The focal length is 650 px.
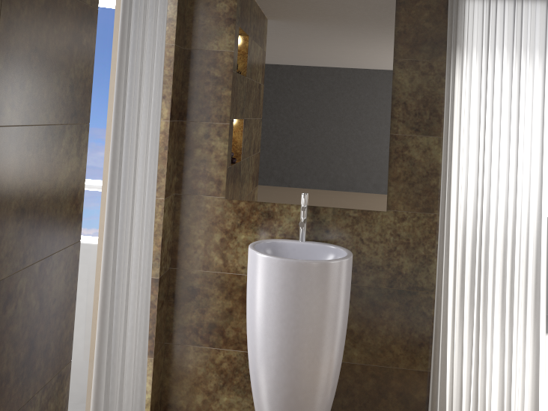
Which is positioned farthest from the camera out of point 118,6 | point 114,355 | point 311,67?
point 311,67

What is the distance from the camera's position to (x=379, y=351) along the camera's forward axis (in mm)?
3222

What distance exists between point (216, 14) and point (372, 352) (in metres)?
1.76

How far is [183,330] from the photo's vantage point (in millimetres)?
3297

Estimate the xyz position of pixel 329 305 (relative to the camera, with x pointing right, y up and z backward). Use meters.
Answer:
(0.23, -0.39, -2.81)

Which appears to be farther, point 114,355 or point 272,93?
point 272,93

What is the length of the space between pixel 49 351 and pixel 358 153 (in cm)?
171

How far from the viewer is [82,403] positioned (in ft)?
10.2

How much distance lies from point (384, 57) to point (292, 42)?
17.5 inches

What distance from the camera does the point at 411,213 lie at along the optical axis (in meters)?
3.12

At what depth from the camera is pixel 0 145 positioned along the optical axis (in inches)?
57.1

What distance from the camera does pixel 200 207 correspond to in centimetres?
321

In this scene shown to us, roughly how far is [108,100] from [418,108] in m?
1.45

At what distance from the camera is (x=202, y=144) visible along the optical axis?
317 cm

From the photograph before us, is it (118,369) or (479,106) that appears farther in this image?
(479,106)

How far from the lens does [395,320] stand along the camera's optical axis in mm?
3196

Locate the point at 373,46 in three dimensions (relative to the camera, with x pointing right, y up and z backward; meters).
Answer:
(0.48, 0.75, -3.02)

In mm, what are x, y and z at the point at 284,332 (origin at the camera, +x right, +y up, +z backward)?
(39, -502, -2801)

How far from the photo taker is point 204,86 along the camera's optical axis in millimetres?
3128

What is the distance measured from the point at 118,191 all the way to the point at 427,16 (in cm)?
171

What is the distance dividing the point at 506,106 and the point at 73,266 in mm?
2040

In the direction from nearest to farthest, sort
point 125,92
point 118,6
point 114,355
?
point 125,92 < point 114,355 < point 118,6
